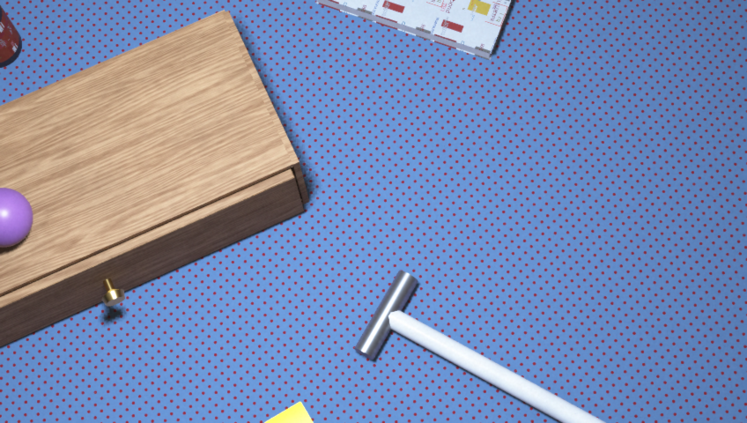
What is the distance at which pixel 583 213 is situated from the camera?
5.861ft

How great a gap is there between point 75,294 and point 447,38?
56.4 centimetres

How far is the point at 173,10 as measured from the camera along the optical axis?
1.89 m

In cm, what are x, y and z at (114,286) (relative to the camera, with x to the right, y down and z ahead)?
(-30.5, 8.9, 170.0)

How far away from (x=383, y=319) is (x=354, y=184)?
184mm

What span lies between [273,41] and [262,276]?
313 mm

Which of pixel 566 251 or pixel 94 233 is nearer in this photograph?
pixel 94 233

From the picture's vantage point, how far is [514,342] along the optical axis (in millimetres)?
1742

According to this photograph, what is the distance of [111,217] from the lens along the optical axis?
1645mm

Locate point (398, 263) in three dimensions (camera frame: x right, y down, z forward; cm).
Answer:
(3.1, 6.4, 177.6)

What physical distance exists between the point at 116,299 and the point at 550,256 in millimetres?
526

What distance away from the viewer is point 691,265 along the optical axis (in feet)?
5.78

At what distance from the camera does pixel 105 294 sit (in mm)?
1685

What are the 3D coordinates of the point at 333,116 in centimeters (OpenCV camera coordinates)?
(-5.1, -12.0, 183.5)

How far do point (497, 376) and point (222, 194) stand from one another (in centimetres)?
38.8

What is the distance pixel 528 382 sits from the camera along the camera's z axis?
1.71 meters

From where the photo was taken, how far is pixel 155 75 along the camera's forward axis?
66.71 inches

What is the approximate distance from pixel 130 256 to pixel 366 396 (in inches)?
12.88

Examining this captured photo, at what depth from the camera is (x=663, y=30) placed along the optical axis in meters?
1.85

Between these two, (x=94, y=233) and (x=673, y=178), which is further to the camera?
(x=673, y=178)
